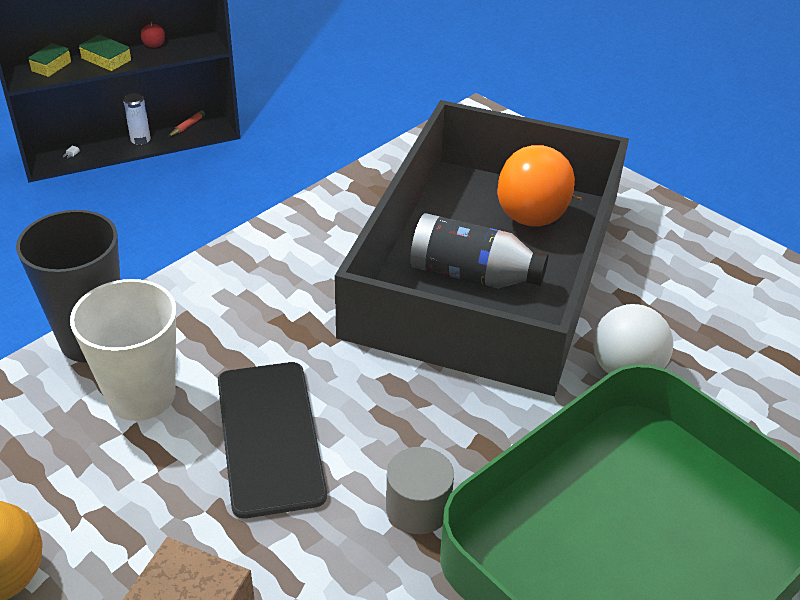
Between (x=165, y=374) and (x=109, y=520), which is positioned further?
(x=165, y=374)

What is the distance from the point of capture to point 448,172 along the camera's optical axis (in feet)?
3.578

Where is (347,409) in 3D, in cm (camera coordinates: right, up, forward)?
(-4.4, -9.1, 84.2)

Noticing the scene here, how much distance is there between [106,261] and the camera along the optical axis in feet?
2.652

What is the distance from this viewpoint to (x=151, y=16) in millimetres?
2629

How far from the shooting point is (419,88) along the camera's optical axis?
9.893 feet

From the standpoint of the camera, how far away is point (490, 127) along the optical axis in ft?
3.465

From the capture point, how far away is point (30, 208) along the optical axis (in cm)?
253.9

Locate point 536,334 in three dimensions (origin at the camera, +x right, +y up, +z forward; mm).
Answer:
(111, -28, 820)

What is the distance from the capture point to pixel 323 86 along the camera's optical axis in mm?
3009

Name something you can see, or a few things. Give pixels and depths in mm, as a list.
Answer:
- cylinder (418, 489): 732 mm

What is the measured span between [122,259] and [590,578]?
1.882m

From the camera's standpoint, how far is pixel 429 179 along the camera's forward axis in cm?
107.3

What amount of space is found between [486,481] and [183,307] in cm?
34.2

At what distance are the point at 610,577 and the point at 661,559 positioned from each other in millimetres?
43

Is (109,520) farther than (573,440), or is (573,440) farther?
(573,440)

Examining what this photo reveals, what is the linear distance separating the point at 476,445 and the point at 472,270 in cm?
18.3
